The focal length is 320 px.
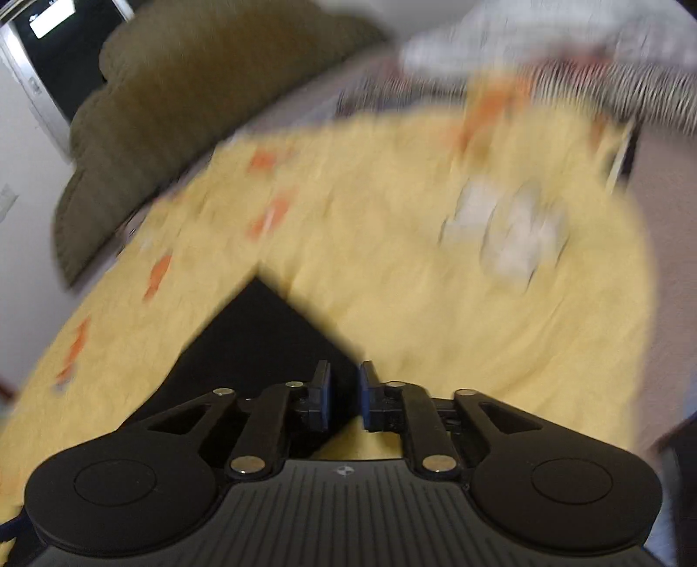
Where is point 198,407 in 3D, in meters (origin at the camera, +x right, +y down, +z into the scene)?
(-0.041, 0.030, 0.079)

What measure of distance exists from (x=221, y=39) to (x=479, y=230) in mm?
1536

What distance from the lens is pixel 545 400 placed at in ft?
0.514

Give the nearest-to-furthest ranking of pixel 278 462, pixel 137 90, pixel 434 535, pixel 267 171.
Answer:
pixel 434 535
pixel 278 462
pixel 267 171
pixel 137 90

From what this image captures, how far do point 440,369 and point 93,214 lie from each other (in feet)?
4.717

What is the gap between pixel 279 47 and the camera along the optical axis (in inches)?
48.77

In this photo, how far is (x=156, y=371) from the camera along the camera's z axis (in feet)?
0.993

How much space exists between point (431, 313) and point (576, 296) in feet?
0.357

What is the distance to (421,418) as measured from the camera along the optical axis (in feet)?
0.252

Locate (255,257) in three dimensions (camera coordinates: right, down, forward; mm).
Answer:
(-106, -46, 355)

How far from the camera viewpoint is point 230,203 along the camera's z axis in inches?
20.09

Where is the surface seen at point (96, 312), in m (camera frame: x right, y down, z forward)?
(-0.491, 0.026, 0.492)

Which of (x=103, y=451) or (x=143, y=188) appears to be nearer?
(x=103, y=451)

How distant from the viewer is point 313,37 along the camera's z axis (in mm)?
1317

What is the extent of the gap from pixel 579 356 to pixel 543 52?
562 mm

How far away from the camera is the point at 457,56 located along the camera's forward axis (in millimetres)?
536

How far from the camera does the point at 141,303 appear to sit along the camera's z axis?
16.22 inches

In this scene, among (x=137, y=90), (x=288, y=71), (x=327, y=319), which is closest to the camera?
(x=327, y=319)

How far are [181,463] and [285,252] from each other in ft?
0.976

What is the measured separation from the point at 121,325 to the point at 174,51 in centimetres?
129.0

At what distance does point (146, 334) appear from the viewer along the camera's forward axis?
356 mm

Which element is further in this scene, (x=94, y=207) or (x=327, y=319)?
(x=94, y=207)
